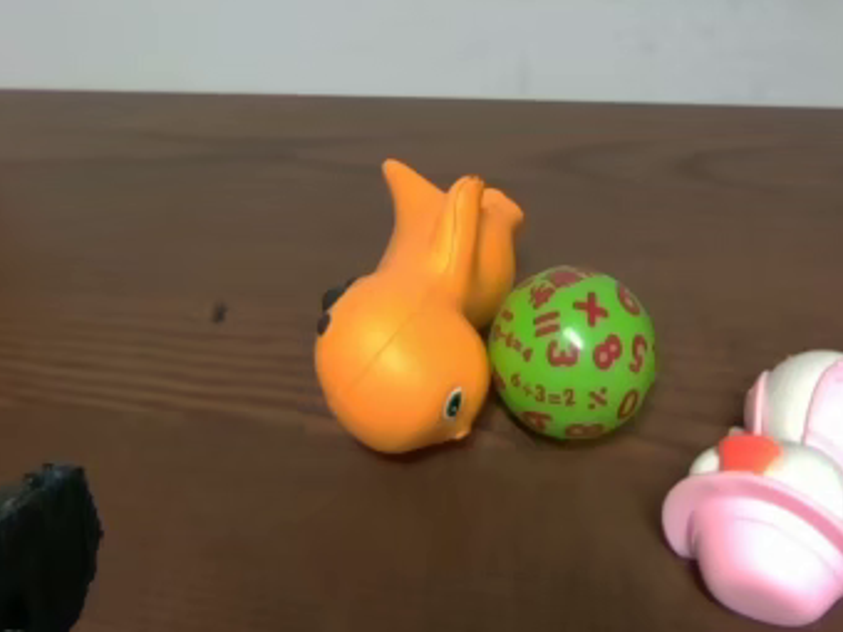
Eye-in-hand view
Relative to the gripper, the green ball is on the right.
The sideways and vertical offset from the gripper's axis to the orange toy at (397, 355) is 2.3 centimetres left and 10.0 centimetres down.
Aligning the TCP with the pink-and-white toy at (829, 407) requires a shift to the right.
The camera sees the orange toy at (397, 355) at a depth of 29.4 centimetres.
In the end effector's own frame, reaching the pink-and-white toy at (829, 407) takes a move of 12.5 centimetres right, 10.4 centimetres down and 14.7 centimetres forward.
